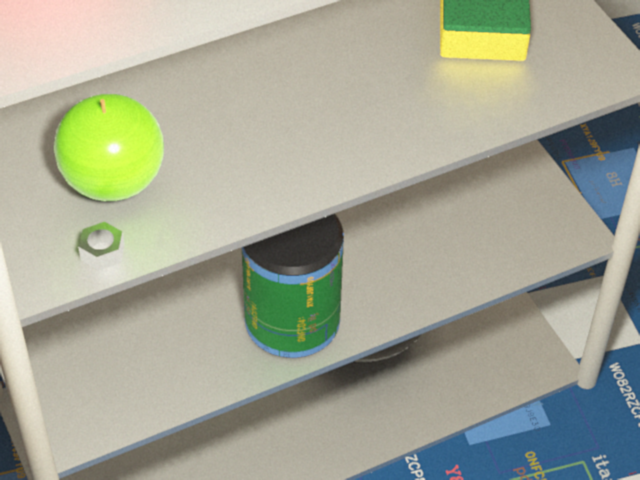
Looking at this photo, is the nut at 97,237 or the surface at 490,437 farther from where the picture was taken? -> The surface at 490,437
Compute the depth of the can at 294,288 in camera coordinates. -> About 102.3 centimetres
From the can at 294,288, how far is the nut at 97,237? -> About 16.6 centimetres
For this image, determine the depth of the surface at 302,354. -> About 108.8 centimetres
i need the depth for the surface at 305,111 -> About 100.3 centimetres
